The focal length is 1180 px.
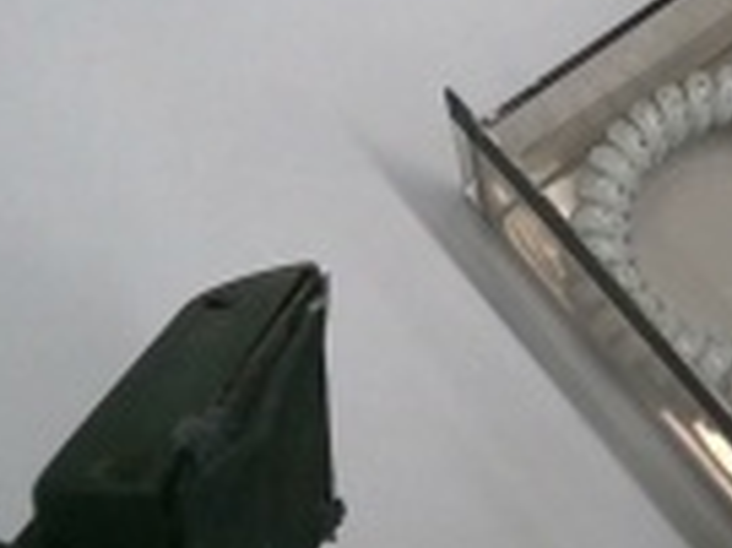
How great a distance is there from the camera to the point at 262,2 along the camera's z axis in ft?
0.661

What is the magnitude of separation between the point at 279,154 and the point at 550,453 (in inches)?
2.51

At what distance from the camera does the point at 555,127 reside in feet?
0.563

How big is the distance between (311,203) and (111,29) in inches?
1.86

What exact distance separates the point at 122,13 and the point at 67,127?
22mm

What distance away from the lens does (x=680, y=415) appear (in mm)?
161

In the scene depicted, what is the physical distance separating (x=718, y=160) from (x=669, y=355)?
0.171ft

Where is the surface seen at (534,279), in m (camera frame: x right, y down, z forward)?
(0.026, 0.001, 0.175)

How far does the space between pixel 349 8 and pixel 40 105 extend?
5.1 cm

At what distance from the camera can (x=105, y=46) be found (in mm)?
201

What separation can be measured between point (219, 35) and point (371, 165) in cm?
3.6

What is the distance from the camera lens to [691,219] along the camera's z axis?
0.173 metres

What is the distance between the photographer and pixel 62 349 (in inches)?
7.12

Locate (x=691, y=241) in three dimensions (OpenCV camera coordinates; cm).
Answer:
(4.9, -0.5, 17.2)

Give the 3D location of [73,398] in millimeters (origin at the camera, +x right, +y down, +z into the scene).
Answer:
(-41, 18, 177)

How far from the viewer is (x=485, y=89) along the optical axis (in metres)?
0.190

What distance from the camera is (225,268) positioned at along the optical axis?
0.600ft

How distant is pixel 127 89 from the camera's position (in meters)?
0.198
